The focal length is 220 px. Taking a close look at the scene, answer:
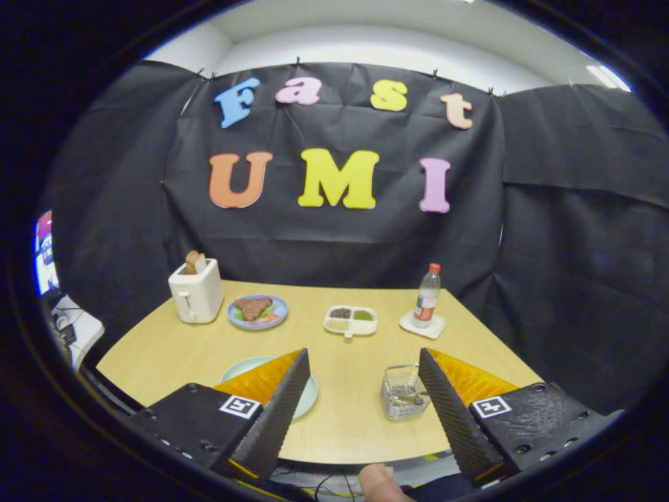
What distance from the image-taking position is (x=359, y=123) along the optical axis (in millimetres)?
872

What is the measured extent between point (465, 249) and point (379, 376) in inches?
33.91

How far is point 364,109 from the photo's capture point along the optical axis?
0.849 m

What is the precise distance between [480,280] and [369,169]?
866 millimetres

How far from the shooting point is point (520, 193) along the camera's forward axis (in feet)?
2.503

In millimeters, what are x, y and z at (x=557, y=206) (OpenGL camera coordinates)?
(897, 229, -553)

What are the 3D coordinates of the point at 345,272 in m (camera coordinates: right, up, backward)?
(0.053, -0.119, -1.058)

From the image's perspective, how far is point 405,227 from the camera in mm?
994

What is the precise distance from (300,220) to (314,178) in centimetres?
22.5

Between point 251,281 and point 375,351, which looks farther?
point 251,281

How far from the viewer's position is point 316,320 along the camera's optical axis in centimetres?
69.5

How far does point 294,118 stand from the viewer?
0.854 meters

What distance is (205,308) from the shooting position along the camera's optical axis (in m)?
0.565

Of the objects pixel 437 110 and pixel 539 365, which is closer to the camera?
pixel 539 365

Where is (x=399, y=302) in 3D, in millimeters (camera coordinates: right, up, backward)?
(254, -234, -844)

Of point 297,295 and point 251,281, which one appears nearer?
point 297,295

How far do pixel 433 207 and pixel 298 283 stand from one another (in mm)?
765

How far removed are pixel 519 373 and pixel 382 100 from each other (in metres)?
1.326

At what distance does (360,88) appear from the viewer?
2.659 ft

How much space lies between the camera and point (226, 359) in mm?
452

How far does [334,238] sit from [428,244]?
45.5 cm
